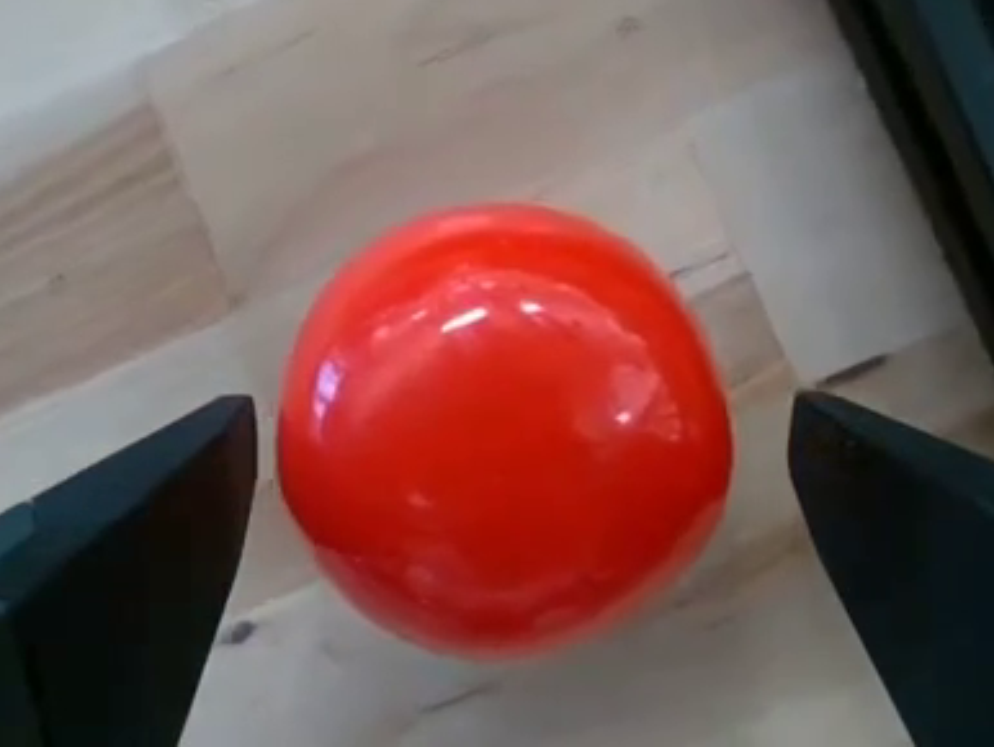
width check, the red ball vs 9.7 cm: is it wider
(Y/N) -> N
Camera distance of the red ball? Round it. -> Somewhere near 9 cm.
